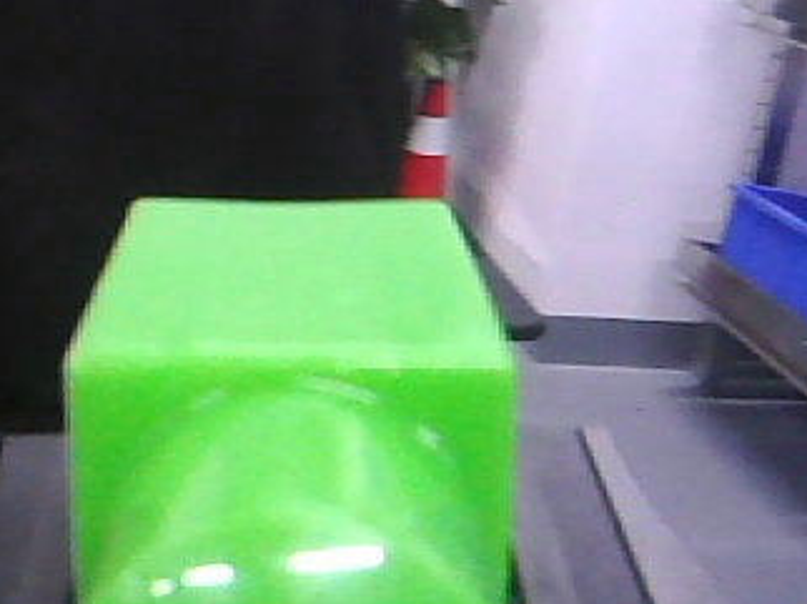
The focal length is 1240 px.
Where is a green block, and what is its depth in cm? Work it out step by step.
Position in the image: (291, 367)
Edge pixels: (73, 508), (510, 508)
Span in pixels = 510 - 73 = 437 px
Real span ~ 3.1 cm
Distance from the camera = focal length * real span / span in pixels = 1240 * 3.1 / 437 = 8.8 cm
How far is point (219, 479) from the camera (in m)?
0.08
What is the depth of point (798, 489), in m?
2.29
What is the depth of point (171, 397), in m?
0.09
